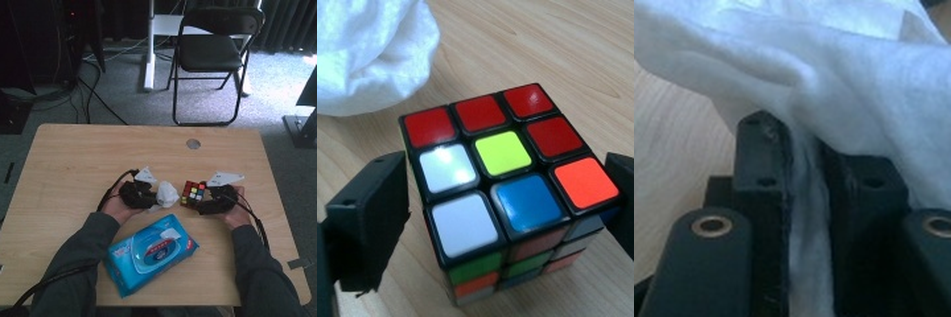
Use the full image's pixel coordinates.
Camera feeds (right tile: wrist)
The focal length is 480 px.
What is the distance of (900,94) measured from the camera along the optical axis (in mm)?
83

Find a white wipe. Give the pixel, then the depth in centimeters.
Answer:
[905, 107], 8.3 centimeters

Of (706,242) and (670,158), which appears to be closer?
(706,242)

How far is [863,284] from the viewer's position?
81 mm

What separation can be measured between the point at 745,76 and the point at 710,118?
7.5 centimetres

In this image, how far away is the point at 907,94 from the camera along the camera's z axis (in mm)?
82

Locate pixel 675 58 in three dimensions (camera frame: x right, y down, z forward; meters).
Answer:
(-0.024, -0.020, 0.096)

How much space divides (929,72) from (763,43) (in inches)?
1.20

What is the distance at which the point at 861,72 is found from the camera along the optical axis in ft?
0.276

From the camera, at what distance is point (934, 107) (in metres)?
0.081

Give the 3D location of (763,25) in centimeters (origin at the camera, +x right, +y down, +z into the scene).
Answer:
(-0.6, -2.6, 9.1)

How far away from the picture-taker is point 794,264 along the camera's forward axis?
0.090m

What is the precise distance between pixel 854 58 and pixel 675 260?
0.045 meters

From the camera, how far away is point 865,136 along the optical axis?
88mm

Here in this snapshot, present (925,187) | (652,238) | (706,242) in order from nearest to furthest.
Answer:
(706,242), (925,187), (652,238)

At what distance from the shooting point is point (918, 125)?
0.083 meters

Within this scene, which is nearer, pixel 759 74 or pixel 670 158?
pixel 759 74
